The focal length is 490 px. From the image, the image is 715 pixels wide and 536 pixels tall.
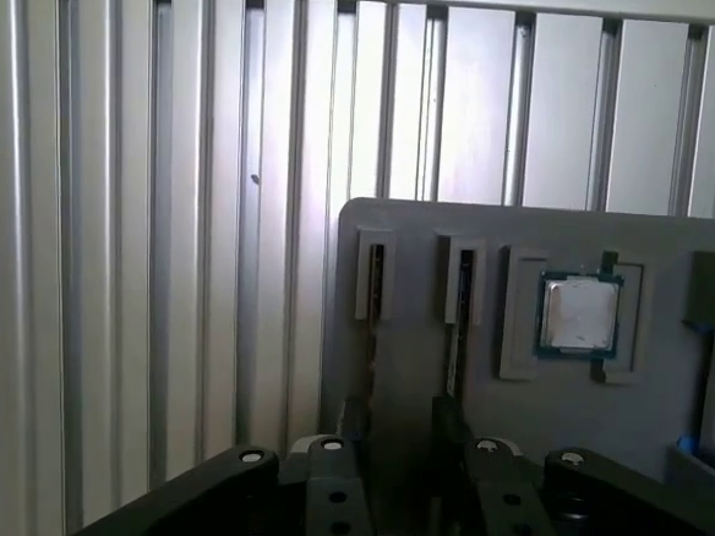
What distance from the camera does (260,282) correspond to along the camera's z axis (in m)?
0.221

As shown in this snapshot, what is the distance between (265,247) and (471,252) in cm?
9.1

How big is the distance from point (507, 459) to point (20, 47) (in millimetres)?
250

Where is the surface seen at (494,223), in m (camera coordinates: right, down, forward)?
(0.060, -0.019, 0.211)

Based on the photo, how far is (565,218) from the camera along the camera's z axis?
0.695 feet

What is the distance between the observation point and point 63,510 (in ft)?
0.744

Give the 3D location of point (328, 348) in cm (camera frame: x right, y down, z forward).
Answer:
(-1.3, 3.7, 22.4)

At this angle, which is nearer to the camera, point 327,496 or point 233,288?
point 327,496

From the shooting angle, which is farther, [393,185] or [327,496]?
[393,185]

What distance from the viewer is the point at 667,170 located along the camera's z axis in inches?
8.61

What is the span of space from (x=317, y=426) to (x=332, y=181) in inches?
4.47

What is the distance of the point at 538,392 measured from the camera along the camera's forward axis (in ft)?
0.714

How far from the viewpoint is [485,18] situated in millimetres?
213

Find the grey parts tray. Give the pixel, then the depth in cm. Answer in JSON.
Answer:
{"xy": [400, 233], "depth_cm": 20.9}

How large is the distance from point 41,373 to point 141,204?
0.092 meters

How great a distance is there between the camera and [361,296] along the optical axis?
0.196 m

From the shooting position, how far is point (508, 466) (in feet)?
0.341

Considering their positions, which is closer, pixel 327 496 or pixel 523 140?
pixel 327 496

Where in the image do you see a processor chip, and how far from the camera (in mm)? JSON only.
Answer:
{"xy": [578, 313], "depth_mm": 204}
